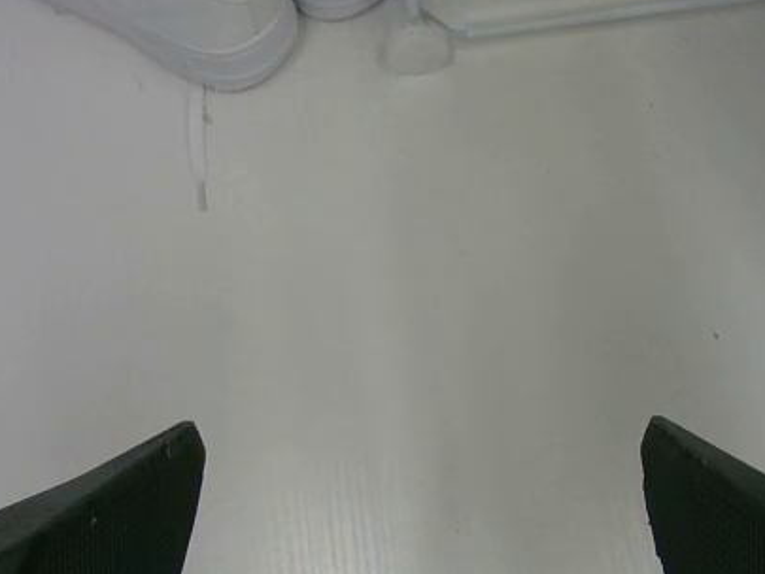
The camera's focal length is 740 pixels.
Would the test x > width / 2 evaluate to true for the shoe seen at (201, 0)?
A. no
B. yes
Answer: A.
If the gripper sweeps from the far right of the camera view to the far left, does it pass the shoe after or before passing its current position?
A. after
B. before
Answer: A.
